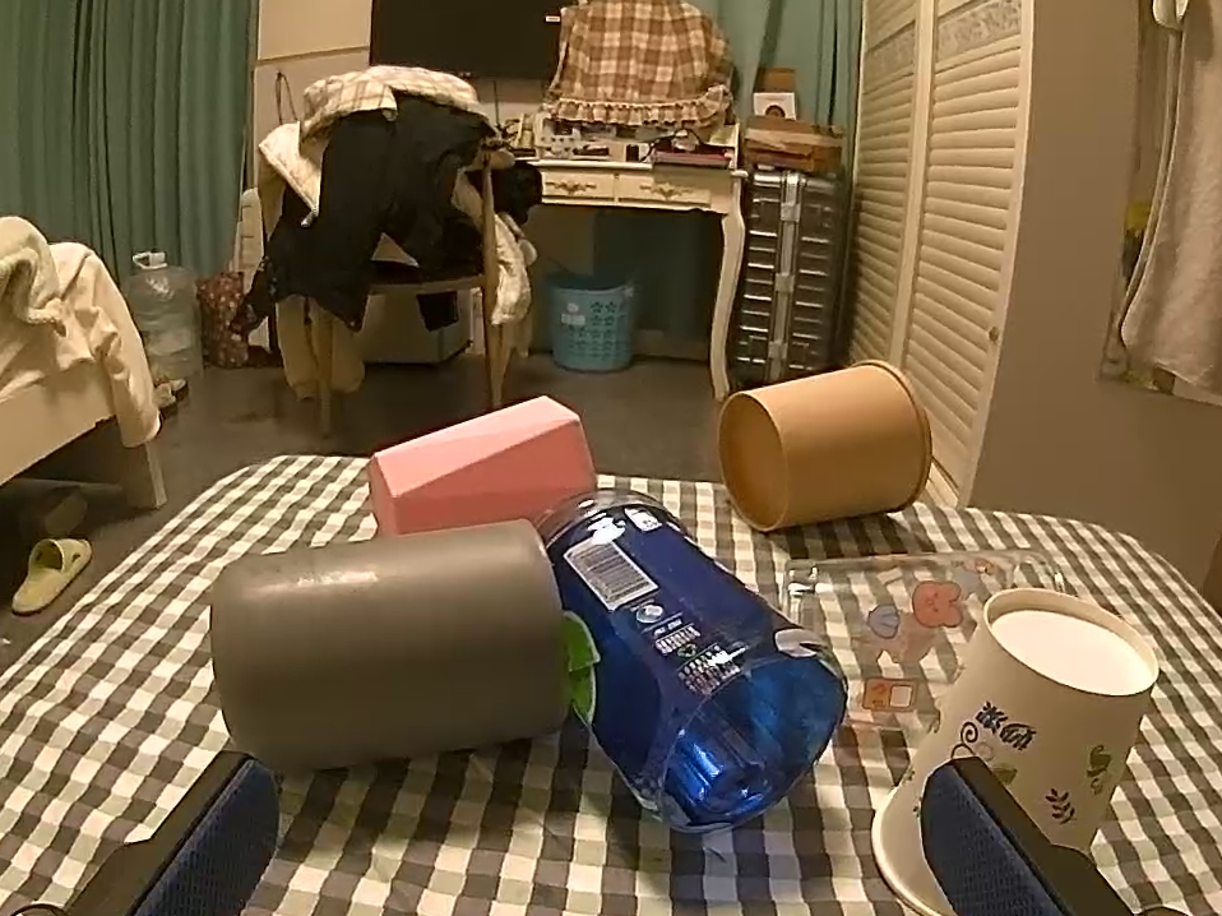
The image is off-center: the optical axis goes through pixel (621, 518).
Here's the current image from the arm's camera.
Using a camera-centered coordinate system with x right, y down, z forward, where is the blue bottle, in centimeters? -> 2.5, 3.8, 19.3
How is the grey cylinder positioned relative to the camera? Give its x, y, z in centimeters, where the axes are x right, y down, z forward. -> -5.5, 3.0, 21.4
